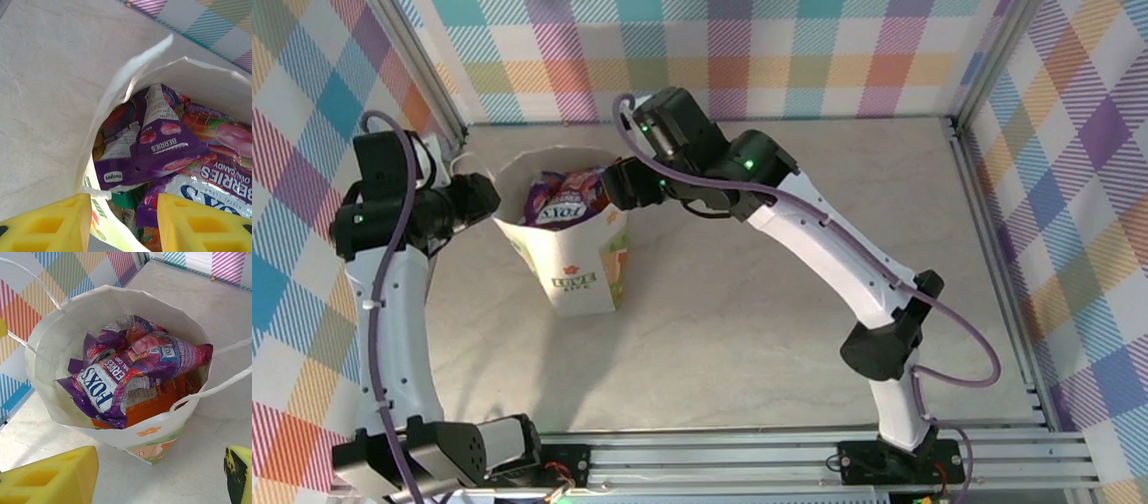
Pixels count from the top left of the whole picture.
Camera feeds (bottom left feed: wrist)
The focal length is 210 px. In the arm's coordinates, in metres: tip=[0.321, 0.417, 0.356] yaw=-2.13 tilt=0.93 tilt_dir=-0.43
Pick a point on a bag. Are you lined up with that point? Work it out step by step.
Bag: pixel (59, 341)
Going straight down, the gripper lands at: (192, 475)
Offset right in the picture: about -0.169 m
Offset up in the picture: about 0.176 m
Picture right, in the arm's axes = (cos(yaw), sin(yaw)) = (cos(-2.13), sin(-2.13)) = (-0.531, -0.848)
Picture up, in the arm's axes = (-sin(yaw), cos(yaw)) = (0.848, -0.531)
Move = offset right * picture right + offset up * picture up = -0.169 * (-0.531, -0.848) + 0.176 * (0.848, -0.531) = (0.239, 0.050) m
Target = tip + move = (0.321, 0.417) + (0.239, 0.050) = (0.560, 0.467) m
Distance to move = sqrt(0.239^2 + 0.050^2) = 0.244 m
Lined up (within 0.02 m)? 0.244 >= 0.02, so no
